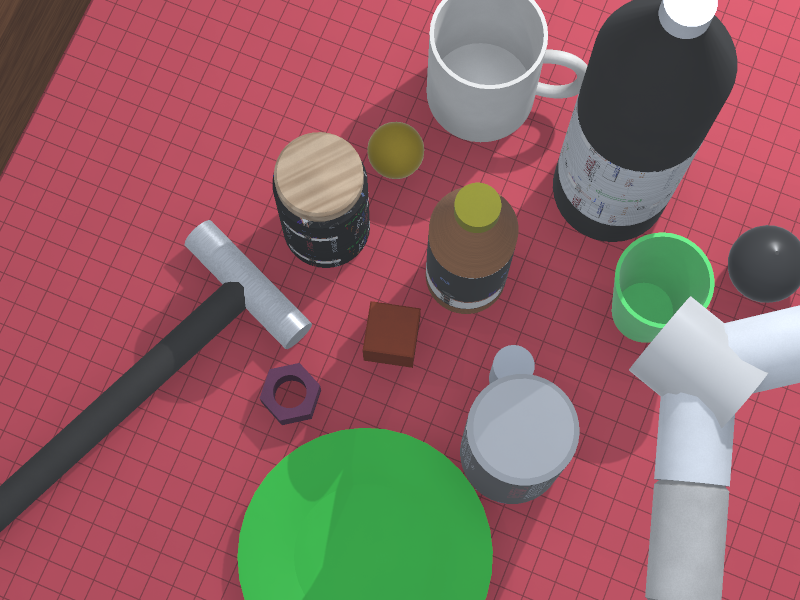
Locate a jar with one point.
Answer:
(322, 199)

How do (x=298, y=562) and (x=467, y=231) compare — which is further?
(x=298, y=562)

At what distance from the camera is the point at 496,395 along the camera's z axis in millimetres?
953

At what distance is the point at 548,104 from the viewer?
1123 millimetres

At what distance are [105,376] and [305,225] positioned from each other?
7.96 inches

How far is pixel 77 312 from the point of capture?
1080 mm

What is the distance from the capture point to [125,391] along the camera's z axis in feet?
3.408

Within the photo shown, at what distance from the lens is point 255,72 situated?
1129mm

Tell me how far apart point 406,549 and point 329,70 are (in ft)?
1.228

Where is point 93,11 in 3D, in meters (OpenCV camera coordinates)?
(-0.241, -0.227, 1.142)

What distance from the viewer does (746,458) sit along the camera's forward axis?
3.456 feet

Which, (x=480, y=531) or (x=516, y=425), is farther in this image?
(x=480, y=531)

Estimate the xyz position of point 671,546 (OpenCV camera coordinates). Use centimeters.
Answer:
(15.9, 14.4, 84.7)

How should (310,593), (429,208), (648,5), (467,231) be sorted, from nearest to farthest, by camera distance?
(648,5), (467,231), (310,593), (429,208)

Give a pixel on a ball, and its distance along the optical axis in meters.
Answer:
(765,264), 1.034 meters

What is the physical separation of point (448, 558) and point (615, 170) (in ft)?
0.977

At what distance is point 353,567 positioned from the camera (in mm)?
1029

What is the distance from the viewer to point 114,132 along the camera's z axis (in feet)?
3.663

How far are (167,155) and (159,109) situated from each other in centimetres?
3.9
